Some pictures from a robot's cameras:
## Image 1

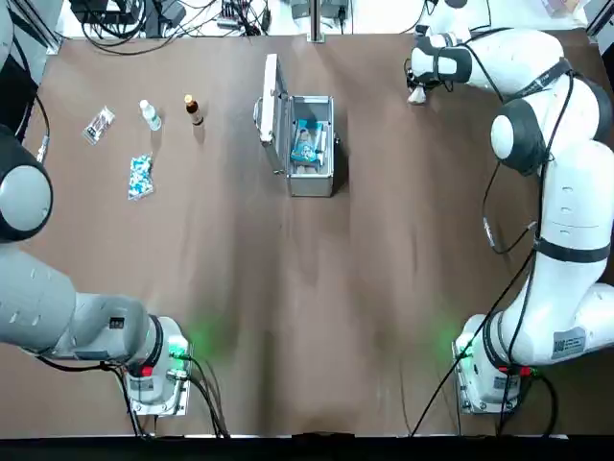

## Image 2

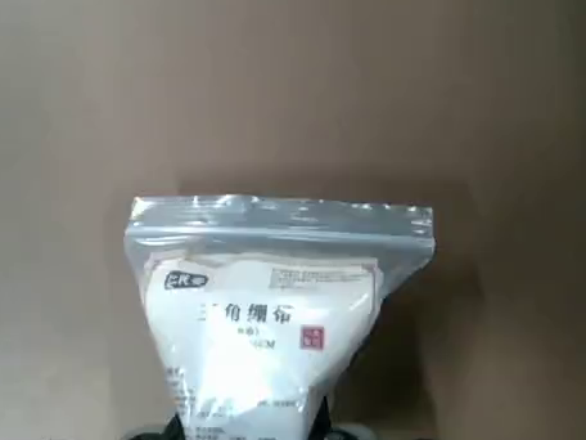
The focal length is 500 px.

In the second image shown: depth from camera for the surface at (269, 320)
About 0.116 m.
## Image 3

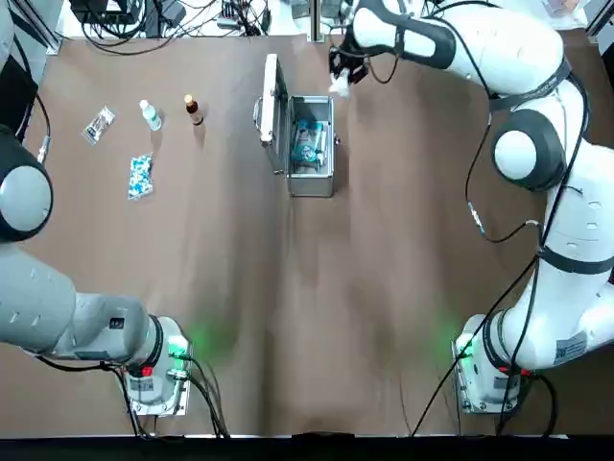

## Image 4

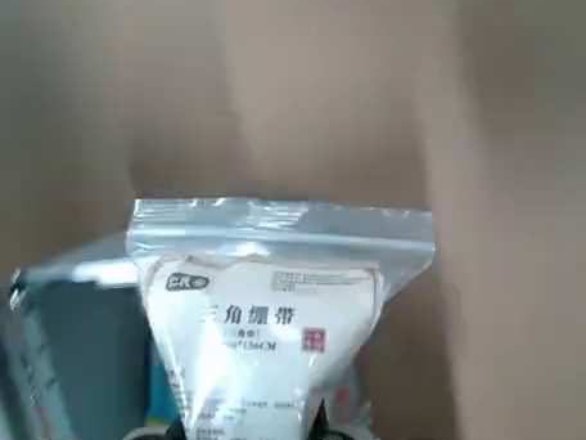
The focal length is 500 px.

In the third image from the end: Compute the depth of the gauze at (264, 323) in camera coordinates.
About 0.115 m.
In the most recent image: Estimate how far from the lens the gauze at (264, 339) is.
About 0.109 m.
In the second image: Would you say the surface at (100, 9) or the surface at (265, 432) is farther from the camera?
The surface at (100, 9).
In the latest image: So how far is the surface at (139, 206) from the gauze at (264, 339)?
About 0.063 m.
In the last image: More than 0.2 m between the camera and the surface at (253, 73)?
Yes.
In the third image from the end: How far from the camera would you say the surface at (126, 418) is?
About 0.173 m.
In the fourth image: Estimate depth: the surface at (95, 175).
About 0.377 m.
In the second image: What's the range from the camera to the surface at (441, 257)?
About 0.169 m.
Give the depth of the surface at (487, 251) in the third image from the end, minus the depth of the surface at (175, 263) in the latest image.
0.045 m.
